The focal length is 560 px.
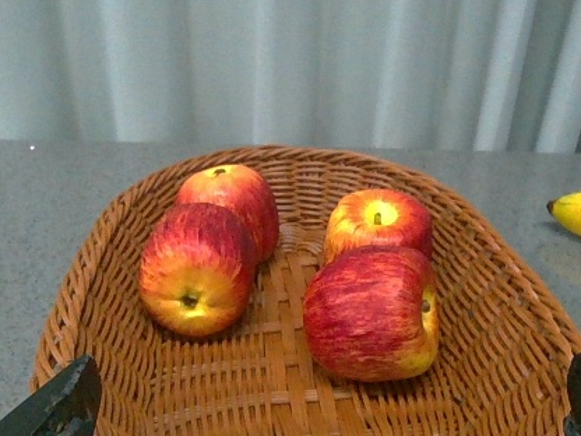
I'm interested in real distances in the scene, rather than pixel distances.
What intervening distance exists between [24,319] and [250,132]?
37.0cm

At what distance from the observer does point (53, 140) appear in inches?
26.48

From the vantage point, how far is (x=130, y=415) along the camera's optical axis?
24.9 cm

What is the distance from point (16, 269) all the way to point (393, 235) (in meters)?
0.274

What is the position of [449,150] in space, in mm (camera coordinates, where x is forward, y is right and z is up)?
(677, 189, 80)

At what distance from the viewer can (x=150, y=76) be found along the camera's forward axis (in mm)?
634

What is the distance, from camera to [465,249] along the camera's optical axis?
1.111ft

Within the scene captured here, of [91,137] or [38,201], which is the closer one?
[38,201]

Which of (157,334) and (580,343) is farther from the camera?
(157,334)

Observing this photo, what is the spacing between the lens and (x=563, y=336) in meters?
0.243

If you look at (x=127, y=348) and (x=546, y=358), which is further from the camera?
(x=127, y=348)

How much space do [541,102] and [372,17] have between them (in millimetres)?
223

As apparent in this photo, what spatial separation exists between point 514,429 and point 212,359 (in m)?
0.155

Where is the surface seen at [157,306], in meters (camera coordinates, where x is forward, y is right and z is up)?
(0.298, -0.072, -0.048)

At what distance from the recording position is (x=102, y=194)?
0.520 m

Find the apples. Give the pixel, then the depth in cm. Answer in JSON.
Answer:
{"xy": [369, 312], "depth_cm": 25.4}

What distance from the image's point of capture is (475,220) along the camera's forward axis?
1.141ft

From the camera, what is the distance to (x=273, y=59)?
61.3cm
